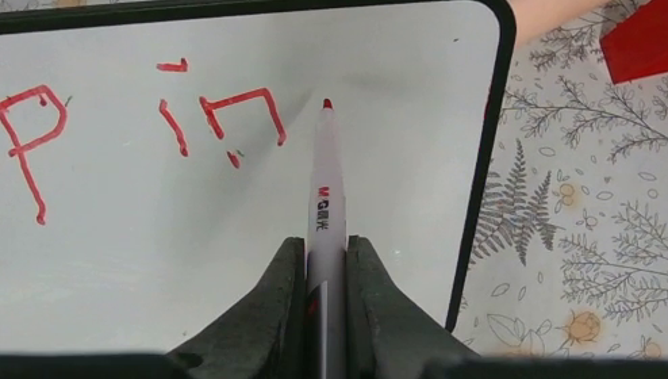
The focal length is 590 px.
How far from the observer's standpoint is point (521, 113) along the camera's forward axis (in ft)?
1.217

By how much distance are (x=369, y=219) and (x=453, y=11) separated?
97mm

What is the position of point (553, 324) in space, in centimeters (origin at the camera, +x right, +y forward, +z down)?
(13.3, 35.4, 8.1)

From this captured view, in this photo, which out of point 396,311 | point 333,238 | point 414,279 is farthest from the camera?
point 414,279

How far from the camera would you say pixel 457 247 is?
0.274 metres

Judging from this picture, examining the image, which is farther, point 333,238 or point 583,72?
point 583,72

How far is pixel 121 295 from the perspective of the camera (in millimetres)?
266

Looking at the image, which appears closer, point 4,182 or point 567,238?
point 4,182

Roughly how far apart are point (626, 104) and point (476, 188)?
7.43 inches

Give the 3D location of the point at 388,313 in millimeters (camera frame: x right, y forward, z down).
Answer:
(9, 96, 20)

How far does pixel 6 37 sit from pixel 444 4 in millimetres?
140

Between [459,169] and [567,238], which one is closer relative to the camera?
[459,169]

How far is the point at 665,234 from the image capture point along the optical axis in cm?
36.6

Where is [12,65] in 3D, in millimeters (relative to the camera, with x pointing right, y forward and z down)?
(-104, 187, -40)

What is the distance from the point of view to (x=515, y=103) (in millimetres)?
372

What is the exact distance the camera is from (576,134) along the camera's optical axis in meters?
0.371

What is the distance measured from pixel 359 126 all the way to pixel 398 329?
140 mm

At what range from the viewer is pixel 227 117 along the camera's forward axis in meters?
0.211

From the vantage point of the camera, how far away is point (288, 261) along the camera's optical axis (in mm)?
123

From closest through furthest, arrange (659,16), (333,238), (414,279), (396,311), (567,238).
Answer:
(396,311), (333,238), (414,279), (659,16), (567,238)

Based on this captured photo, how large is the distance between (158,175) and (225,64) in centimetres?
5.5

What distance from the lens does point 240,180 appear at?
0.231 meters

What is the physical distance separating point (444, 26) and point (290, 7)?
0.053 metres
